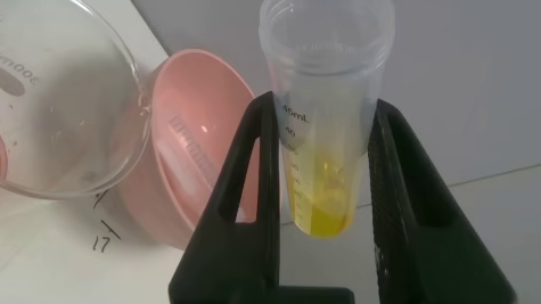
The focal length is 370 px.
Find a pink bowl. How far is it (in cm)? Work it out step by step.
Position in the image: (201, 92)
Opposite edges: (142, 226), (216, 56)
Size in the image = sqrt((216 - 142)^2 + (226 - 56)^2) = 185 px
Physical size: about 13.4 cm
Depth = focal length * physical size / size in the image = 370 * 13.4 / 185 = 26.8 cm
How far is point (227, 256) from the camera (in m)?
0.07
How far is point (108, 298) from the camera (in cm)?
22.8
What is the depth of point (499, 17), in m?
0.30
